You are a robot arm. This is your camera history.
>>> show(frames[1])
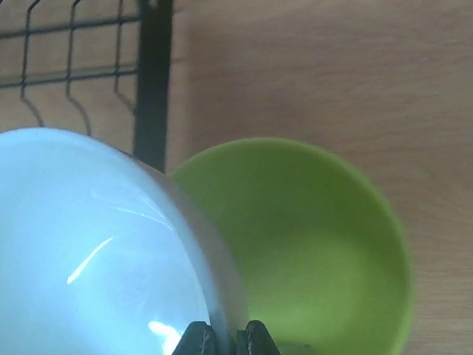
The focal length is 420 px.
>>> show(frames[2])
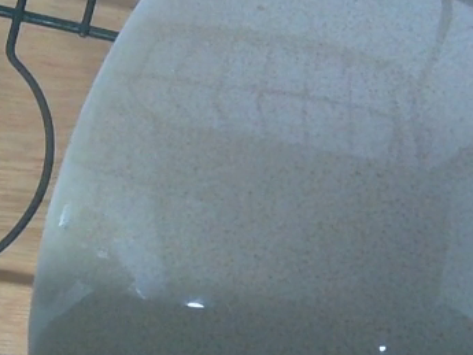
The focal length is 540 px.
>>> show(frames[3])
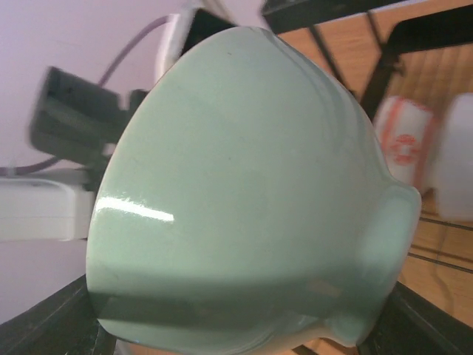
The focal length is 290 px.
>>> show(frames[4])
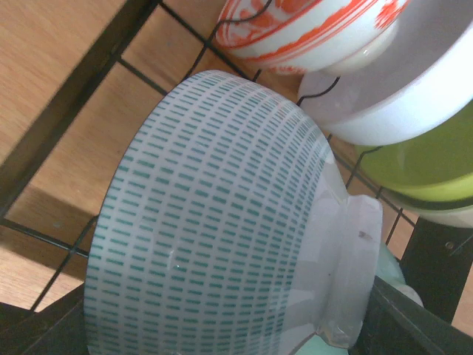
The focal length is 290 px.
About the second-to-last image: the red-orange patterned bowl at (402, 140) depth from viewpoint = 24 cm.
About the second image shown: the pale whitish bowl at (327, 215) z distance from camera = 7 cm.
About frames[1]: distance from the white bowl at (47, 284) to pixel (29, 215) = 3 cm.
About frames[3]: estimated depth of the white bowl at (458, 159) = 21 cm.
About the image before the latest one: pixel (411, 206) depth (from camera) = 7 cm.
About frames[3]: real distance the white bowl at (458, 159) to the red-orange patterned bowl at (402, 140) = 4 cm.
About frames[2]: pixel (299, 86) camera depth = 7 cm.
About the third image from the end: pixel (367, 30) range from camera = 7 cm.
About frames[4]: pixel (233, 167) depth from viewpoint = 7 cm.
